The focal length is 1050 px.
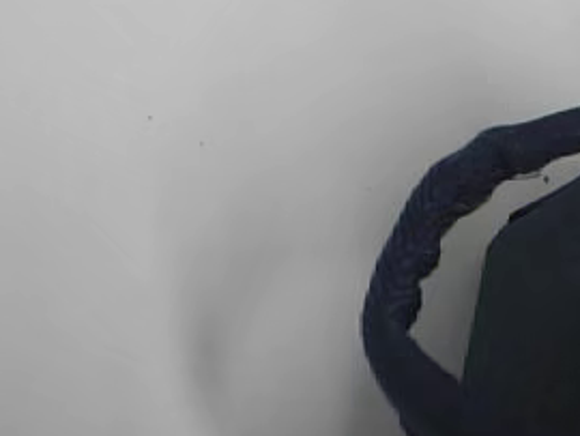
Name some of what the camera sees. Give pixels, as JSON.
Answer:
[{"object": "strap handle", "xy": [445, 215]}]

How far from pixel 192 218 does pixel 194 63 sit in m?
0.047

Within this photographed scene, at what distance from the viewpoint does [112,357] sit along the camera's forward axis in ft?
0.895

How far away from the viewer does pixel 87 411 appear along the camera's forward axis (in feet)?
0.877

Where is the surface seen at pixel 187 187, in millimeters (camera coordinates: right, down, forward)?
(-27, -8, 293)

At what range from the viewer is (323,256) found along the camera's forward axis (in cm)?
29.4

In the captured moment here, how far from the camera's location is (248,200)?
0.295 m

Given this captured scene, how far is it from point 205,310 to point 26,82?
0.256 ft

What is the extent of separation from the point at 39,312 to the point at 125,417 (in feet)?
0.110

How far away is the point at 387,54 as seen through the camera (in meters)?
0.322

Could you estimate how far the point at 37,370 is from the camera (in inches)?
10.55

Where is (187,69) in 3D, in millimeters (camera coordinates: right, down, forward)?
(-29, -42, 305)

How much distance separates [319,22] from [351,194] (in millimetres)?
57

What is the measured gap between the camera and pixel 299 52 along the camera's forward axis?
0.316 m

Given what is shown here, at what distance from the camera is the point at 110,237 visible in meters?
0.283
